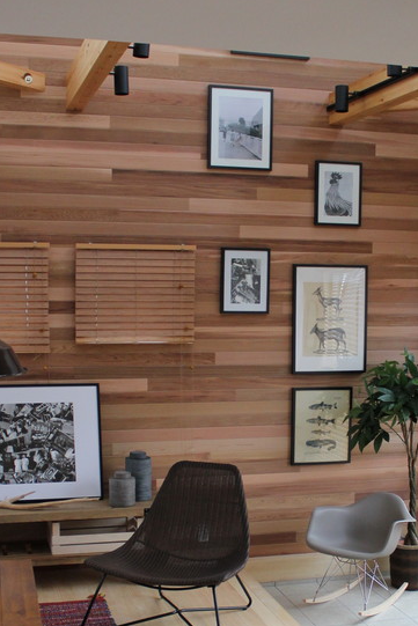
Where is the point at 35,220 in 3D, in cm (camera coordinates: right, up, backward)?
(-104, 55, -582)

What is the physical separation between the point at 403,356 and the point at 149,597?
236cm

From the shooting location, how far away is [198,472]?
547 cm

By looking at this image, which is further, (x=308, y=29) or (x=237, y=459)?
(x=237, y=459)

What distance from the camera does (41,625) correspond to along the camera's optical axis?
385 cm

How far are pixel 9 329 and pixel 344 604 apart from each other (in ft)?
8.72

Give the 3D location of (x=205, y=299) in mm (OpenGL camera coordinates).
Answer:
(-21, 85, -6091)

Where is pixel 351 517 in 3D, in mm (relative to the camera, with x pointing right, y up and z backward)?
(912, -1312, -5945)

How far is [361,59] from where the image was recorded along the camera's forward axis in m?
3.48

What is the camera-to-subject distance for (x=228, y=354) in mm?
6146

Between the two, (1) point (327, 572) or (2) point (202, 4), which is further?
(1) point (327, 572)

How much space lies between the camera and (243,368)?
20.3ft

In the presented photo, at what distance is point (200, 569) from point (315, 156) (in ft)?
9.23

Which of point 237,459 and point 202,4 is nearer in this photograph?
point 202,4

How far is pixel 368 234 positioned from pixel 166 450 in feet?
6.50

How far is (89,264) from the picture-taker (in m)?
5.87

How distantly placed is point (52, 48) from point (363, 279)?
7.98ft

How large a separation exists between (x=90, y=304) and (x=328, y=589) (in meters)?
2.37

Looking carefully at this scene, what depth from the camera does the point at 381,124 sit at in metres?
6.39

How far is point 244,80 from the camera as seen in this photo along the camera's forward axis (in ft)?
20.1

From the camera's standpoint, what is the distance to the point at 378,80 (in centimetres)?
549
